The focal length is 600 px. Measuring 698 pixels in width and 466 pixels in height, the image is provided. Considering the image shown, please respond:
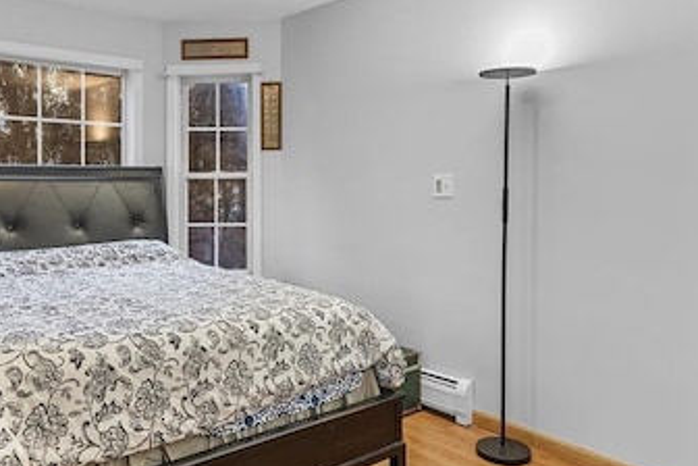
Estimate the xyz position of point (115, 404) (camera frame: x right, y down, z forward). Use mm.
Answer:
(-682, 490, 1747)

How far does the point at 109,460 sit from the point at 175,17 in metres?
3.09

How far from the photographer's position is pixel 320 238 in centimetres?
392

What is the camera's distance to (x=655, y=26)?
2403 mm

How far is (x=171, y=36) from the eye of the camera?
4.02 m

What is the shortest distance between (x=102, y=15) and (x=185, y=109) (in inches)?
31.7

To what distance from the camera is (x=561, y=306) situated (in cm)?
278

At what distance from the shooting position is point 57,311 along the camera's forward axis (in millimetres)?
2134

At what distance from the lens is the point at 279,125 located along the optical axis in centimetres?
406

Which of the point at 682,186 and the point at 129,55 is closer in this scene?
the point at 682,186

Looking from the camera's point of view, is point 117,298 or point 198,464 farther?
point 117,298

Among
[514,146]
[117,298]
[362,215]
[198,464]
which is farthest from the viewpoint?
[362,215]

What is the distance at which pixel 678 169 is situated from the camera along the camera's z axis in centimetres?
238

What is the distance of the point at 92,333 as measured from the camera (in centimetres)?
183

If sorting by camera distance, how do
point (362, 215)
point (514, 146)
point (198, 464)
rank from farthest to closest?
point (362, 215) → point (514, 146) → point (198, 464)

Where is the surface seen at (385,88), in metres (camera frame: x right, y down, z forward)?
(0.20, -0.84, 3.45)

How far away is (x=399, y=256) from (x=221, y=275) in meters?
1.05

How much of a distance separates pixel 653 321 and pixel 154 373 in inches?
74.8

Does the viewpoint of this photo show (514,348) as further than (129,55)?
No

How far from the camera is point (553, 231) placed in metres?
2.78

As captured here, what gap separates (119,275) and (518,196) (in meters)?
1.98

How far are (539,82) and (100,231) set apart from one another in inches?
104

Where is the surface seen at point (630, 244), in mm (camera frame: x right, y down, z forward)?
(1131, 35, 2539)
